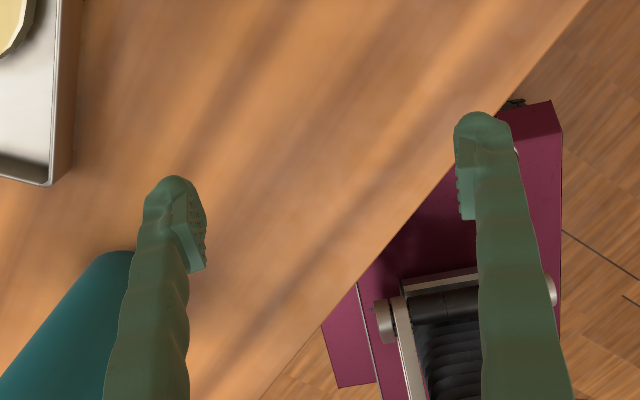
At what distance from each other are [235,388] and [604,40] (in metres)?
0.998

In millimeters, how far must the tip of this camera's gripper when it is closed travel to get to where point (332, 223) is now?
100

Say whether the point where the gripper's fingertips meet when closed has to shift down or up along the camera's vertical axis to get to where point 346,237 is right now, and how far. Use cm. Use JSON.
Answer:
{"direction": "down", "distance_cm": 3.3}

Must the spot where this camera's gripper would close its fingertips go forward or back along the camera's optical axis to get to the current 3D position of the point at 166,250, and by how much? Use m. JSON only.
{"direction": "back", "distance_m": 0.045}

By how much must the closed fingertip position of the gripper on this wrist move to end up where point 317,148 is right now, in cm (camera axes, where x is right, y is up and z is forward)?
(-0.3, 1.8, 7.5)

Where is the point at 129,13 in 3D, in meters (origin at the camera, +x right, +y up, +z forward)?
(-0.092, 0.090, 0.217)

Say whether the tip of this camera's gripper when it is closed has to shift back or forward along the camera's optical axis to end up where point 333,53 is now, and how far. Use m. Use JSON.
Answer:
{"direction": "forward", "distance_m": 0.053}

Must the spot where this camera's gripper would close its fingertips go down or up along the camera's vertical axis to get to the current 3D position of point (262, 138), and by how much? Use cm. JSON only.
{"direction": "up", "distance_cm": 2.3}

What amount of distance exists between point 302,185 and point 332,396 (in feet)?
4.242

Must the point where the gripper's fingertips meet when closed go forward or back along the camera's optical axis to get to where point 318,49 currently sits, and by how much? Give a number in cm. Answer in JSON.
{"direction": "forward", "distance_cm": 5.2}

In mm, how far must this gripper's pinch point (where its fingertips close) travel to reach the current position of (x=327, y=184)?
85

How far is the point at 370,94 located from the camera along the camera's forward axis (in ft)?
0.772

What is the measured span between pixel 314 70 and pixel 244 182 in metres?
0.074

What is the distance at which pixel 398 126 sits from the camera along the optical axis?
0.798ft

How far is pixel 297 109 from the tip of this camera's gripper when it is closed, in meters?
0.077

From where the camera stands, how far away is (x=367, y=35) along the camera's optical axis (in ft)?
0.729

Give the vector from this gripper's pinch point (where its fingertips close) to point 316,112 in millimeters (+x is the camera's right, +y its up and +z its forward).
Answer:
(-3, 36, 66)

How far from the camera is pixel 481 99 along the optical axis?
0.777 ft

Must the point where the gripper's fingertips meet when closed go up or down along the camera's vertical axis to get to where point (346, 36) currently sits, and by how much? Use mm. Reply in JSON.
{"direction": "up", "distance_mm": 70}

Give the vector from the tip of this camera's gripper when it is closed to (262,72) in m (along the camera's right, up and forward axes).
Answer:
(-0.031, 0.055, 0.057)
